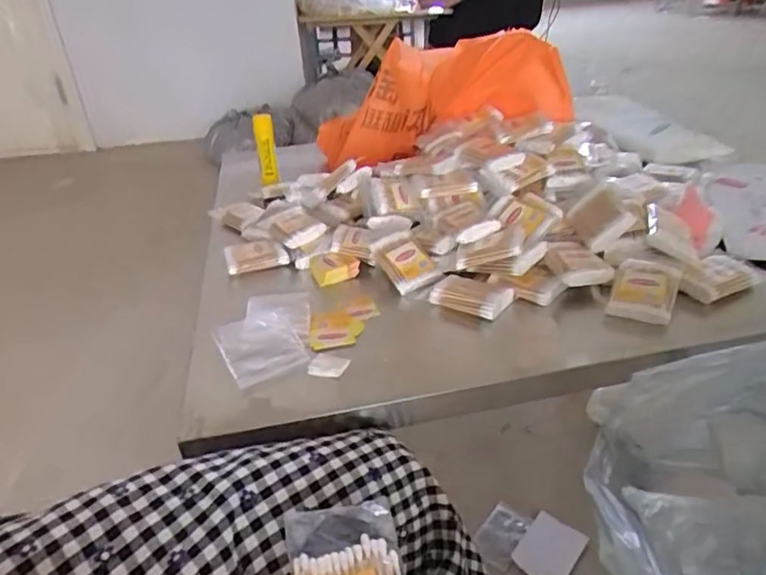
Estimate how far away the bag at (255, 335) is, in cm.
56.1
